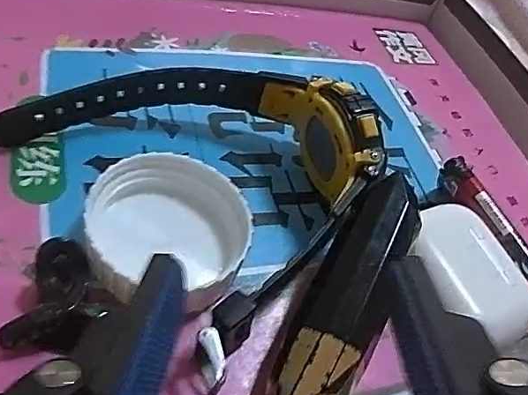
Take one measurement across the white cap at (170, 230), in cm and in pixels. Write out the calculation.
True size ~ 5.1 cm
Endpoints: (84, 214), (248, 245)
Size in the image = sqrt((248 - 84)**2 + (245 - 214)**2) = 167 px
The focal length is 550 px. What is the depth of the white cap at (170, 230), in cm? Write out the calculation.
Distance from the camera = focal length * true size / size in the image = 550 * 5.1 / 167 = 16.8 cm
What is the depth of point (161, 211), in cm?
16.4
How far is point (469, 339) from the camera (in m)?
0.086
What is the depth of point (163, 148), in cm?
19.9
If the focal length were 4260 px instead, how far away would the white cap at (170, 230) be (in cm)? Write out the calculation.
Distance from the camera = focal length * true size / size in the image = 4260 * 5.1 / 167 = 130.1 cm
